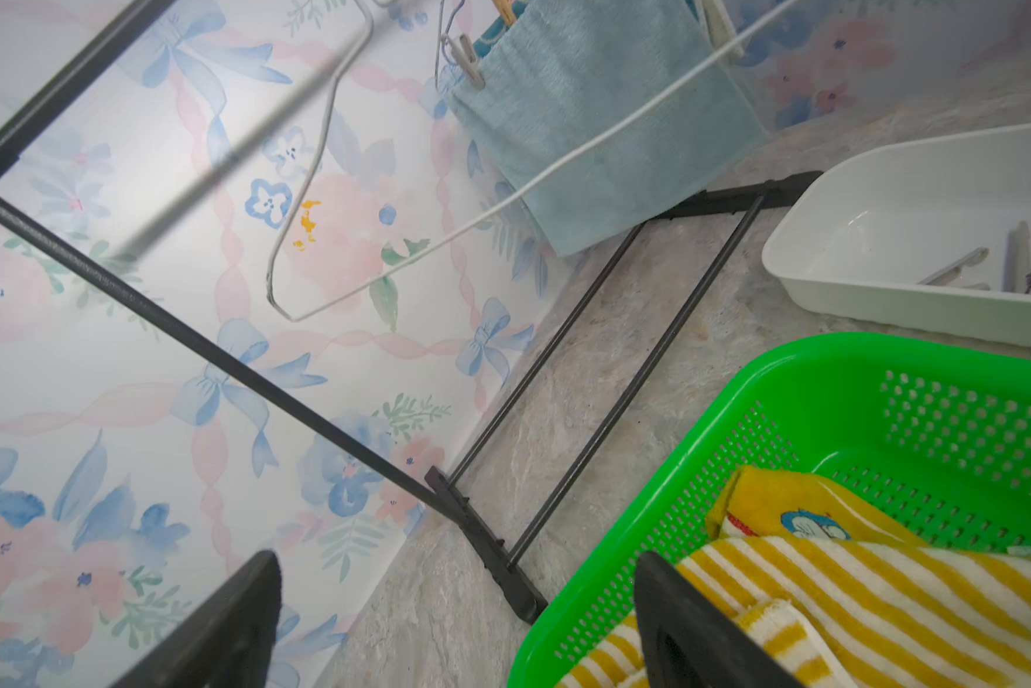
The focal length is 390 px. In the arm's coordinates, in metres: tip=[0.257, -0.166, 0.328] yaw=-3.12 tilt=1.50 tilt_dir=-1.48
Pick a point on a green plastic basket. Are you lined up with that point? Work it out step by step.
Green plastic basket: at (904, 418)
Where the gripper would land if lowered straight down: below the picture
Offset right in the picture ~ 0.163 m
Offset up in the picture ~ 0.149 m
Picture right, in the arm's axes = (cos(yaw), sin(yaw)) = (cos(-3.12), sin(-3.12)) = (-1.000, -0.022)
Picture up, in the arm's axes = (-sin(yaw), cos(yaw)) = (0.022, -1.000)
Move = offset right * picture right + offset up * picture up = 0.163 * (-1.000, -0.022) + 0.149 * (0.022, -1.000) = (-0.160, -0.153) m
Goal = tip + move = (0.257, -0.166) + (-0.160, -0.153) = (0.097, -0.319) m
Distance to move = sqrt((-0.160)**2 + (-0.153)**2) = 0.221 m
Lined up (within 0.02 m)? 0.221 >= 0.02, so no
